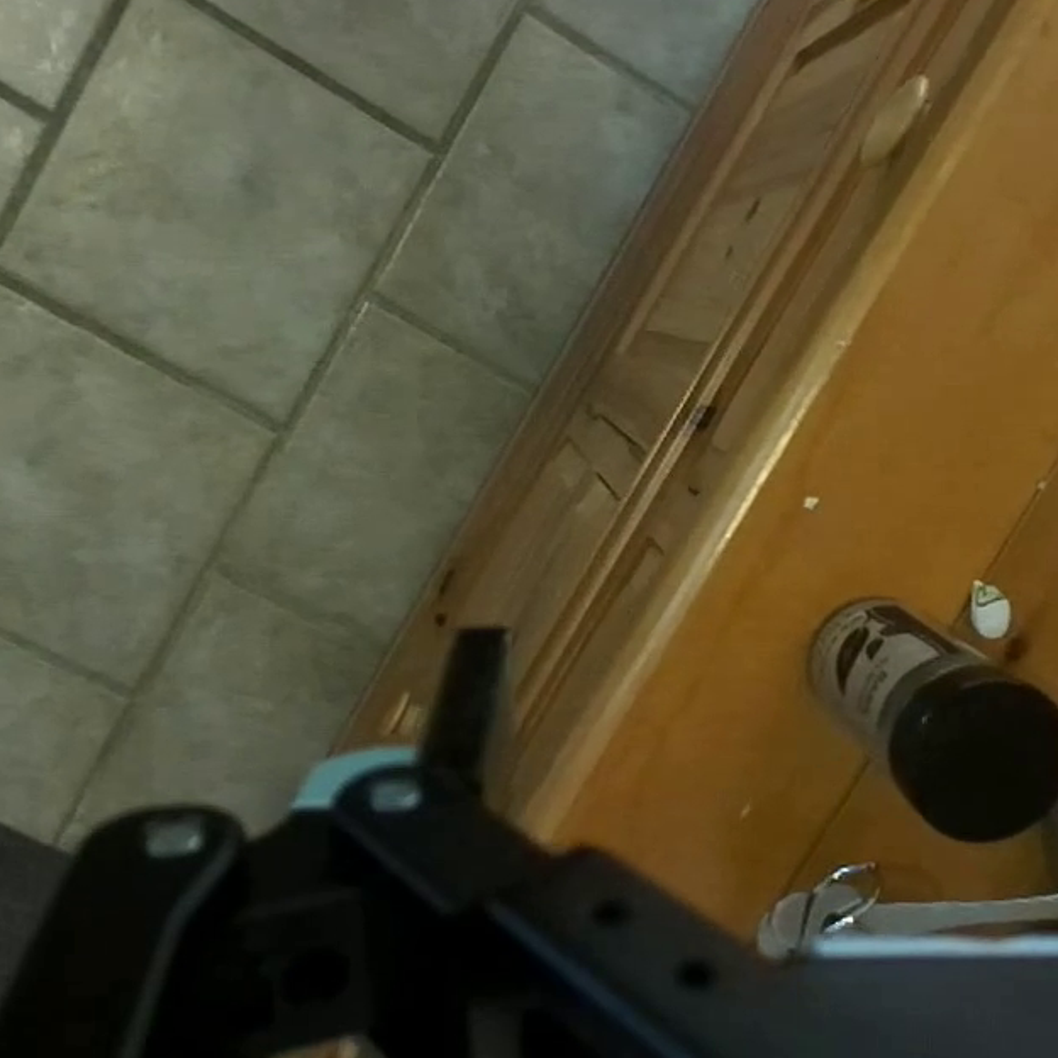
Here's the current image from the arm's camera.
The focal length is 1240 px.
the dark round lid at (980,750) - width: 4 cm
